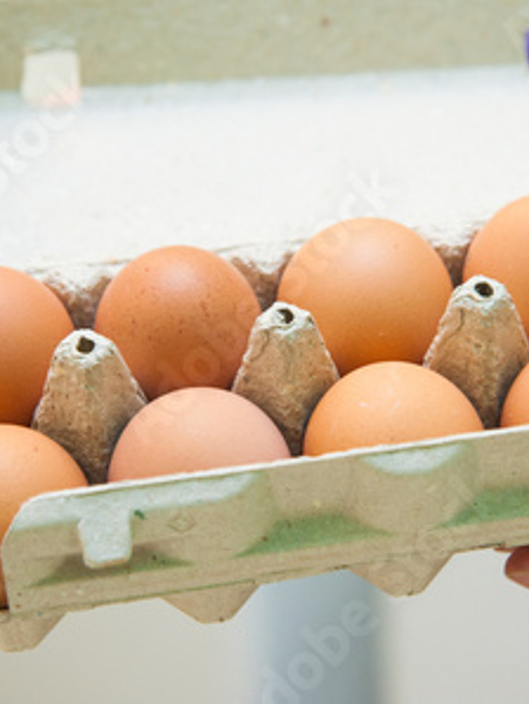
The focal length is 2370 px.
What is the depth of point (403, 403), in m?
0.530
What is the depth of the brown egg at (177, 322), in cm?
55.2
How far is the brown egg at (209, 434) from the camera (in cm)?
52.7
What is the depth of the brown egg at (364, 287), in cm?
55.8
